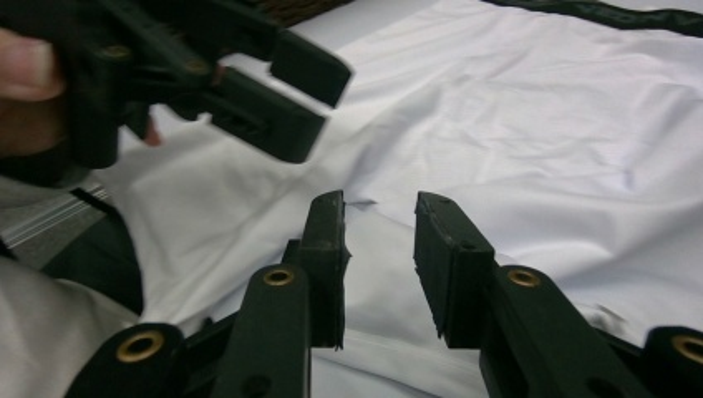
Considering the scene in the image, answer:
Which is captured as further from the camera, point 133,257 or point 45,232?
point 45,232

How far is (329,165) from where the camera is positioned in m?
0.211

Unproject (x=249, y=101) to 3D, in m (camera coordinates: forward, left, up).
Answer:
(0.125, 0.035, 0.033)

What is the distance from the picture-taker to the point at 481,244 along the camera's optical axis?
0.075 metres

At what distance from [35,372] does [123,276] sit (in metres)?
0.150

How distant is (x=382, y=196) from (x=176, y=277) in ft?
0.411

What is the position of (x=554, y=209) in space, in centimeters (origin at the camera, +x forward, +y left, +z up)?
(18.9, -10.8, -0.6)

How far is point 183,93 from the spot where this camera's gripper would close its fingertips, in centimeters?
7.9

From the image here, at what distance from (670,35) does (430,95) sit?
0.185 meters

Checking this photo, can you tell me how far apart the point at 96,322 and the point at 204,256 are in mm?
98

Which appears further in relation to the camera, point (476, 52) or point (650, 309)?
point (476, 52)

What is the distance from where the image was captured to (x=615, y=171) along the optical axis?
0.208 meters

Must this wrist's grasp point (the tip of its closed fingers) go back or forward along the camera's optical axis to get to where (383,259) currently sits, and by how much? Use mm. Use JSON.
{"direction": "forward", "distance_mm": 76}

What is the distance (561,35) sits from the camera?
0.319 m

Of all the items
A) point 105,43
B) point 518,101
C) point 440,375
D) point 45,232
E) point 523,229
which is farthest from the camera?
point 45,232

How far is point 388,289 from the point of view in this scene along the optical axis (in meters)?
0.177

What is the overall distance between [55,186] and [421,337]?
20.1 centimetres

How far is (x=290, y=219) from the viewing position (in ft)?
0.634

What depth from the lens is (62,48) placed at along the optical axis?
0.125 meters

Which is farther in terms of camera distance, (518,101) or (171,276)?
(518,101)

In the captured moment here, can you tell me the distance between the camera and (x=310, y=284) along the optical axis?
0.246 feet

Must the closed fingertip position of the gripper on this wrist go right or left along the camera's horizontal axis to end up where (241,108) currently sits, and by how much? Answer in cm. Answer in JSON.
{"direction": "left", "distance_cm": 4.7}

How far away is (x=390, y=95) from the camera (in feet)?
0.946

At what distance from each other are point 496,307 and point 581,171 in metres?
0.182

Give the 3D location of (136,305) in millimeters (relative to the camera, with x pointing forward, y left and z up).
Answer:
(303, 181, -91)

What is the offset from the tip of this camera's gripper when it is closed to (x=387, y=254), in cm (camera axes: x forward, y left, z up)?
(7.8, -1.0, -2.3)

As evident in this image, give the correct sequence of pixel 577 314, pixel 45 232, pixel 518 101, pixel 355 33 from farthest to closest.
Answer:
pixel 45 232
pixel 355 33
pixel 518 101
pixel 577 314
